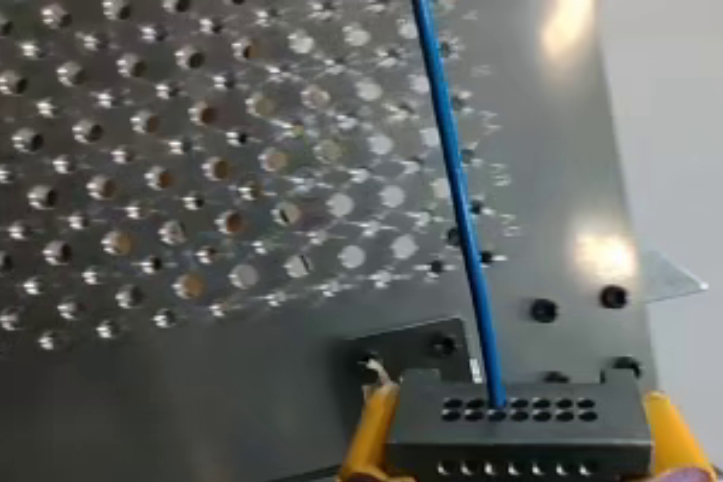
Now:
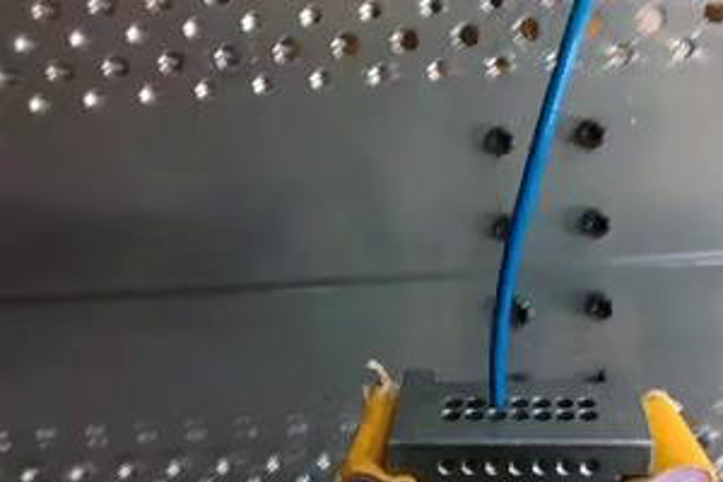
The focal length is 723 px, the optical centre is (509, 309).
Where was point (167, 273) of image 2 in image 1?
out of view
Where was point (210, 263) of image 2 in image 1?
out of view
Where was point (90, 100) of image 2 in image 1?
out of view
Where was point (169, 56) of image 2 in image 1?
out of view
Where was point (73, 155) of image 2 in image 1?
out of view
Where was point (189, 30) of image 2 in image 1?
out of view
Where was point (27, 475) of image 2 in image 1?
out of view
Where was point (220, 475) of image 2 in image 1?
out of view
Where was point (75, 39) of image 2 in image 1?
out of view
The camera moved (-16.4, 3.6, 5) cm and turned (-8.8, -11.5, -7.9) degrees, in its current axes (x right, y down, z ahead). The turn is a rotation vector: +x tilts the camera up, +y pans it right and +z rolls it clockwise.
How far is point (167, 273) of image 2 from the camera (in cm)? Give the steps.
Match in image 1: out of view, so can't triangulate
Depth by eye ≈ 26.4 cm
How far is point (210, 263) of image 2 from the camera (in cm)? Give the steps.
Match in image 1: out of view, so can't triangulate
Depth by eye ≈ 26.2 cm
